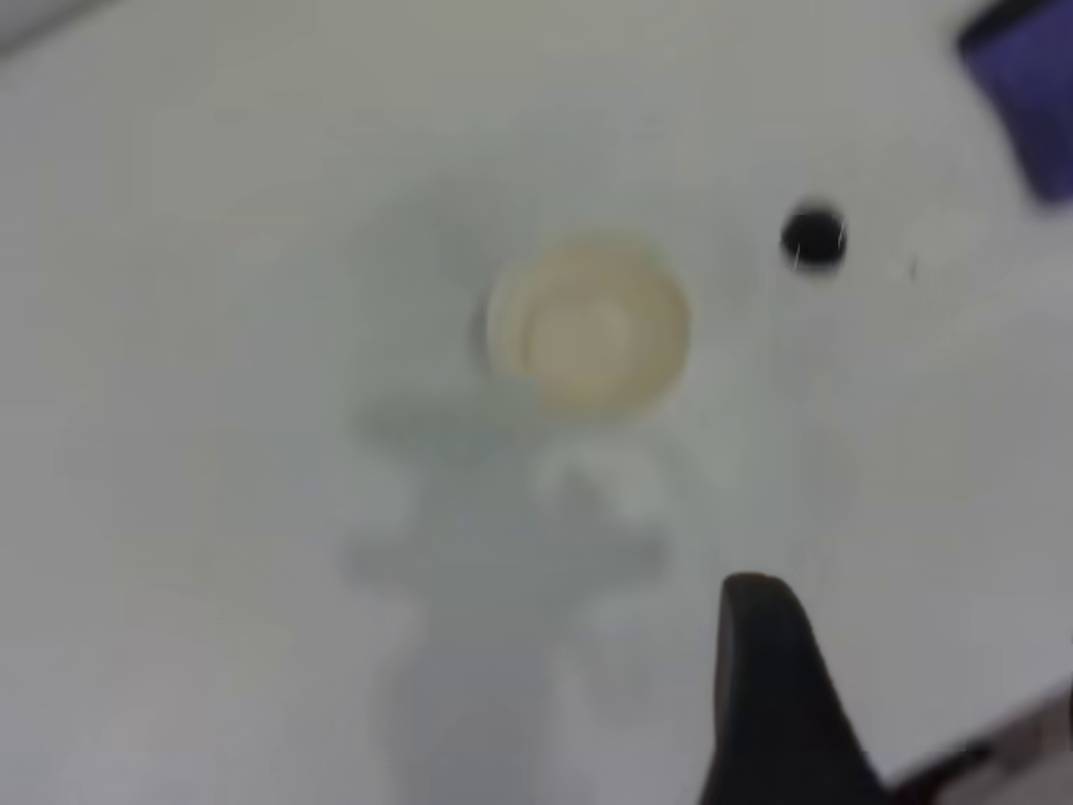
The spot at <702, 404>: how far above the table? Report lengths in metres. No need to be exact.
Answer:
0.00 metres
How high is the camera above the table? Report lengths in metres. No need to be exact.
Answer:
0.56 metres
